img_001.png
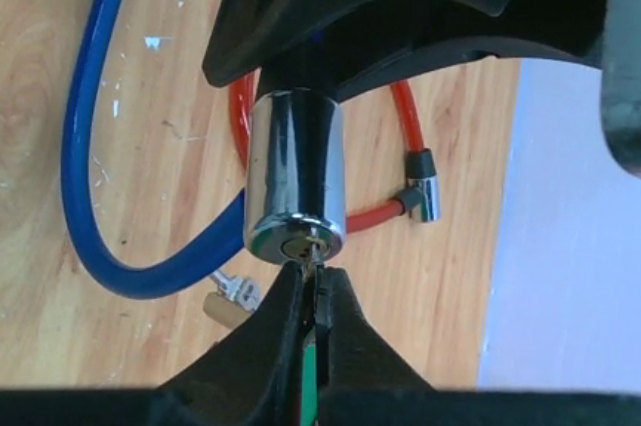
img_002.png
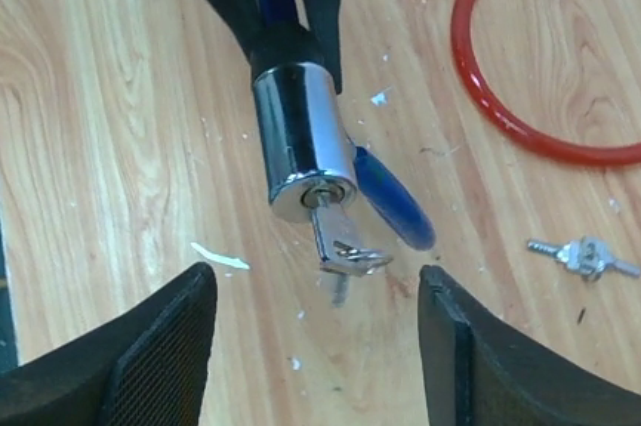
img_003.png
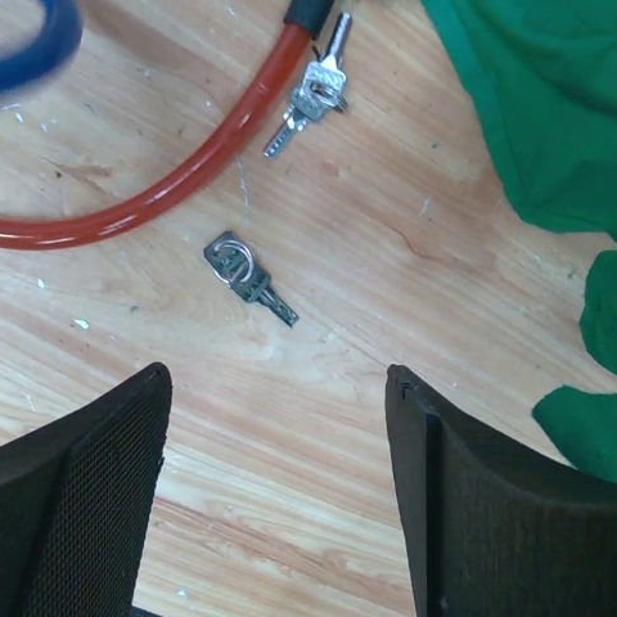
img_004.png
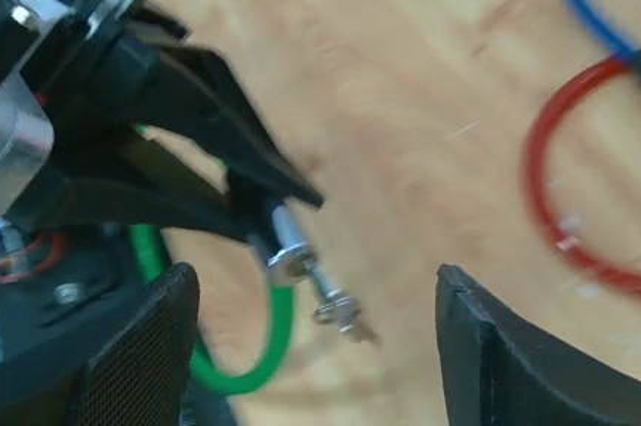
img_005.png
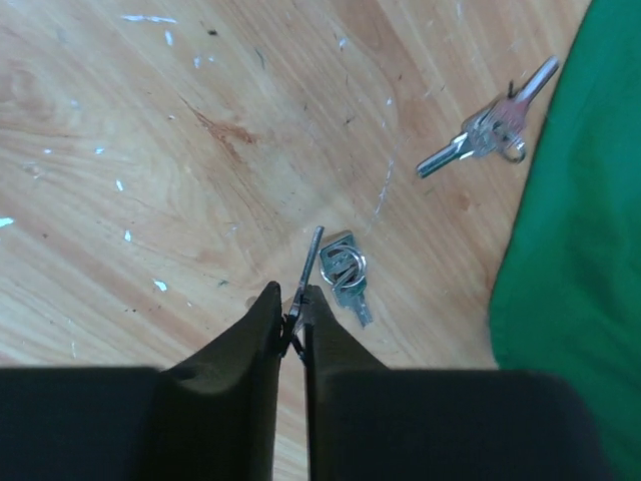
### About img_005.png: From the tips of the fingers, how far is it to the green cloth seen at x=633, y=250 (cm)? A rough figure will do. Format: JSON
{"result_cm": 20}

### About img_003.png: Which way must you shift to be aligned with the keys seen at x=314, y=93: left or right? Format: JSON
{"result": "right"}

